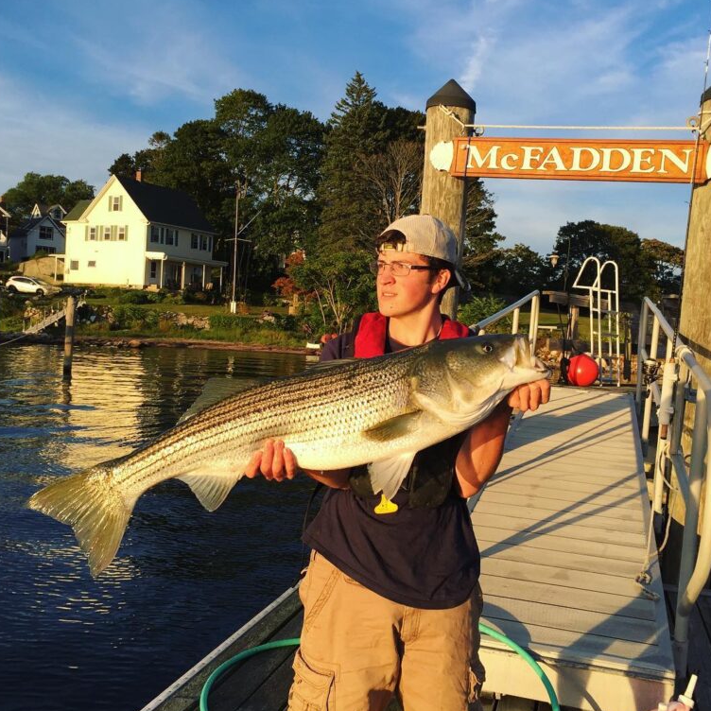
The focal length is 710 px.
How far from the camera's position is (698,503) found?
467 centimetres

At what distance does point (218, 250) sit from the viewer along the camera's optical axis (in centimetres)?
7561

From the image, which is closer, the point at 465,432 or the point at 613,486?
the point at 465,432

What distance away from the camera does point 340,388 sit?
3107 millimetres

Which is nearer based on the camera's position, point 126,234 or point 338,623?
point 338,623

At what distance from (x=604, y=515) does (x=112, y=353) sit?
3628 cm

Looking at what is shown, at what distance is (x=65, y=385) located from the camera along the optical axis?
25299 millimetres

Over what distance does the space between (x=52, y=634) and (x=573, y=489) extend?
19.0ft

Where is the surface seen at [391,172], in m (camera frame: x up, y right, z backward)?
(13.67, 2.72, -53.25)

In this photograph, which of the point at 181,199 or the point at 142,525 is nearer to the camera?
the point at 142,525

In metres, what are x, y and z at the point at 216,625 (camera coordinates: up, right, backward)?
(-3.07, -1.58, -8.08)

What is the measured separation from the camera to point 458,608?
2832 millimetres

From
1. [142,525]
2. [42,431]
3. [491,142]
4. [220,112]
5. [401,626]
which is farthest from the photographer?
[220,112]

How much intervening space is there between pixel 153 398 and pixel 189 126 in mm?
62884

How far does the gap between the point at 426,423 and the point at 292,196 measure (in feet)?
240

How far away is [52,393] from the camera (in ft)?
76.1

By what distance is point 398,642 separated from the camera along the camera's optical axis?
9.41 feet

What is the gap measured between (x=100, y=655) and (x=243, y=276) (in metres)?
66.5

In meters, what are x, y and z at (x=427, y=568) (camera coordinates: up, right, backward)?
(-0.84, 0.29, -2.81)

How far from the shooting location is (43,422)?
18.2 metres

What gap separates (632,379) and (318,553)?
67.7 ft

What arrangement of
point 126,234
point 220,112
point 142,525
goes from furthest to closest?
1. point 220,112
2. point 126,234
3. point 142,525

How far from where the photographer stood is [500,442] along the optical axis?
2940mm
